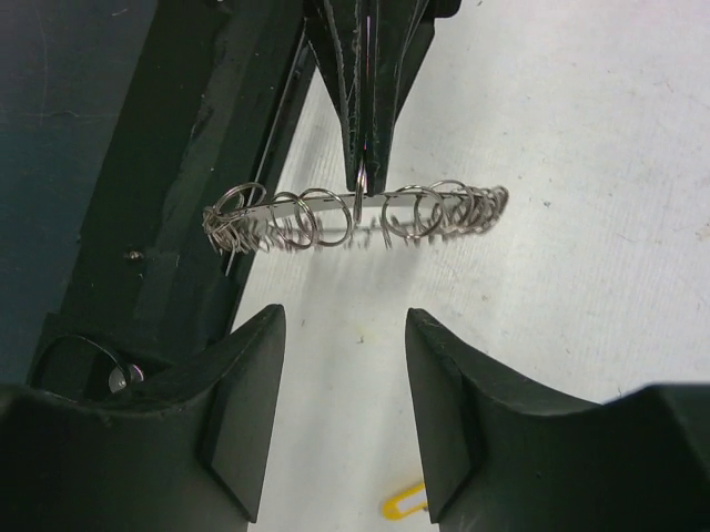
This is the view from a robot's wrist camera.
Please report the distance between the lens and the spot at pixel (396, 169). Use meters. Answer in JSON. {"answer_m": 0.370}
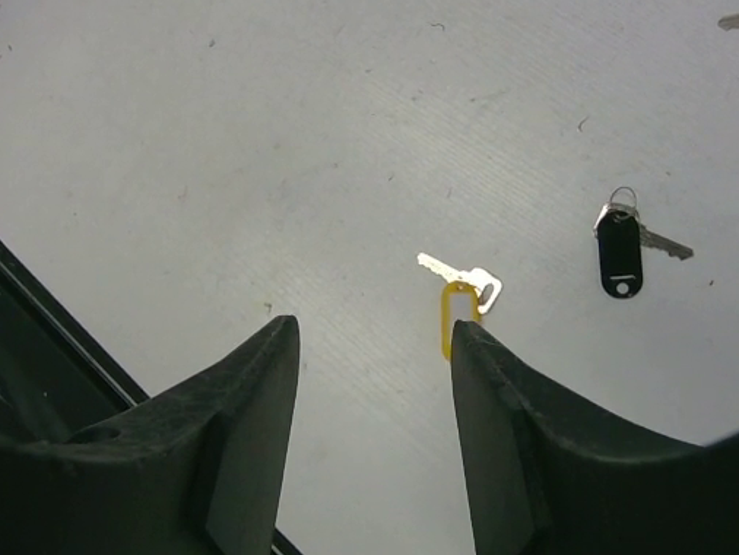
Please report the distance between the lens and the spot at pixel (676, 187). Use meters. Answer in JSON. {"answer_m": 0.309}
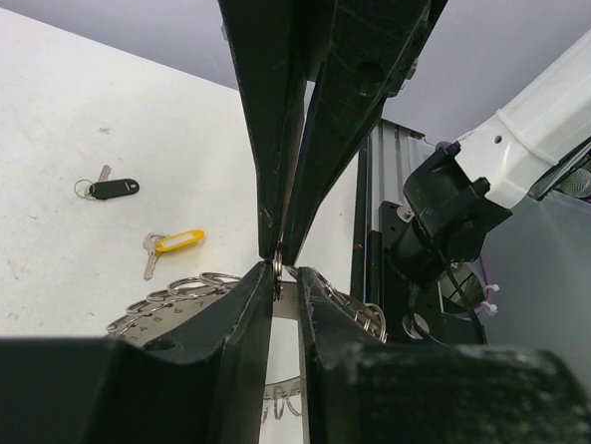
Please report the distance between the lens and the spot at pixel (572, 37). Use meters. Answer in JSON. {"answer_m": 0.525}
